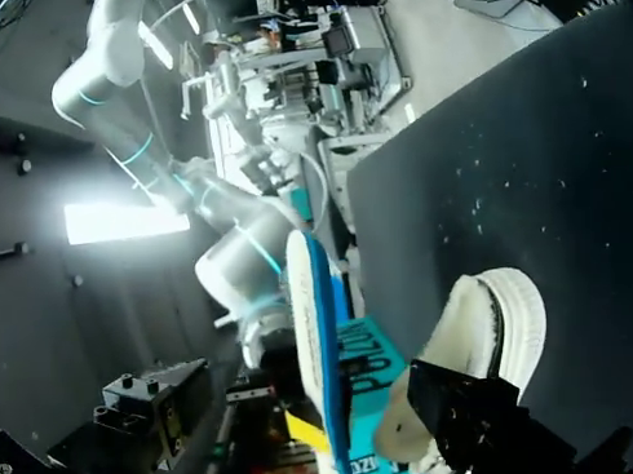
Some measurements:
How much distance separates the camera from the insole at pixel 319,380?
0.13 m
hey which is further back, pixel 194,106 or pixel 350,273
pixel 194,106
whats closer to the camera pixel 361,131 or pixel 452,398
pixel 452,398
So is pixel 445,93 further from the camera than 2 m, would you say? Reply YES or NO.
NO
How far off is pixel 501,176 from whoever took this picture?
0.17 m
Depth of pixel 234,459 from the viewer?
2.67 m
